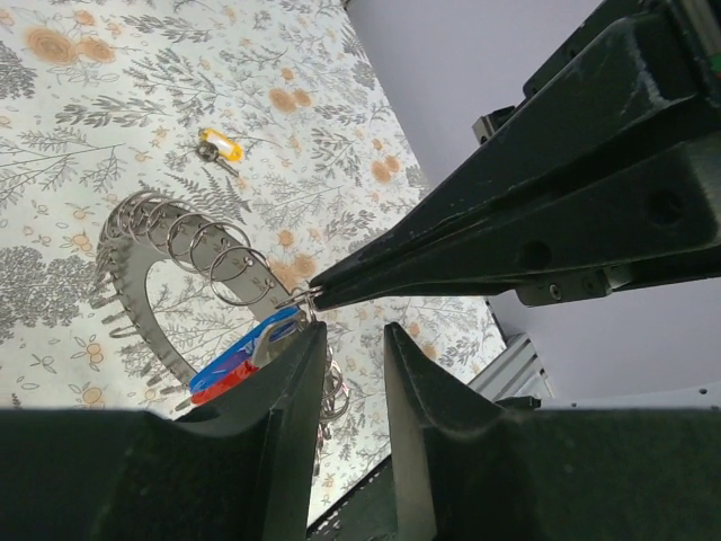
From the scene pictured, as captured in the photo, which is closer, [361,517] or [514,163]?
[514,163]

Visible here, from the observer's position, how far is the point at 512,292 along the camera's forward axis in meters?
0.805

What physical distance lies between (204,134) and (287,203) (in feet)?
0.399

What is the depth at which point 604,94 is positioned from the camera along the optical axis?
9.5 centimetres

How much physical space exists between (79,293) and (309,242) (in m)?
0.255

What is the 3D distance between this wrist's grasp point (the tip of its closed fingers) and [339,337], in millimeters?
378

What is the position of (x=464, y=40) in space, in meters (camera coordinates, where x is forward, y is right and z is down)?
(0.730, 0.171, -0.397)

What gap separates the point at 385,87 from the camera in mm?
846

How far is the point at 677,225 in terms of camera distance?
0.296 feet

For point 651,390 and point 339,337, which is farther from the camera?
point 651,390

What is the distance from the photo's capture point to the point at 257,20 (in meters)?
0.622

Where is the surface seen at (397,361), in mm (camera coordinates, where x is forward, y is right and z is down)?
(109, 8, 21)

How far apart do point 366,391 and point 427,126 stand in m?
0.522

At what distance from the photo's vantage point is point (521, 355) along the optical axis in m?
0.770

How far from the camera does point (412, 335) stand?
607mm

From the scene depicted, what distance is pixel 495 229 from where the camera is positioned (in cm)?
12.0

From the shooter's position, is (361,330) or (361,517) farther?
(361,330)

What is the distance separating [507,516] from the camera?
0.123 feet

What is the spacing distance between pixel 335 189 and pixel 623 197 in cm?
52.8

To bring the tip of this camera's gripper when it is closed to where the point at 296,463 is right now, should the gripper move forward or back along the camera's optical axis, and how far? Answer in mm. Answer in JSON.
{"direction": "back", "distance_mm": 63}

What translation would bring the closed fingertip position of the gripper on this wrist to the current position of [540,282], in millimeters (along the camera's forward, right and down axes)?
(9, 68, -16)

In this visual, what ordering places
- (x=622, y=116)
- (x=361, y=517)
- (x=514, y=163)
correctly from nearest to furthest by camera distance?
(x=622, y=116)
(x=514, y=163)
(x=361, y=517)

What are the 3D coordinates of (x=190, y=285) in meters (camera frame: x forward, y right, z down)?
(0.425, -0.167, 0.009)

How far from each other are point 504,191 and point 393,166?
2.033 feet

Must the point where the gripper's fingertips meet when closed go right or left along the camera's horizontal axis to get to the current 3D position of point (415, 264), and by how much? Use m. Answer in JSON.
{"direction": "right", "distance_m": 0.020}

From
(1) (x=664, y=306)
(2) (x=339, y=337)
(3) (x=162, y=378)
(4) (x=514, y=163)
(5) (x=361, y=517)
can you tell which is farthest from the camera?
(1) (x=664, y=306)

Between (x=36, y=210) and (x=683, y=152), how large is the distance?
433 millimetres
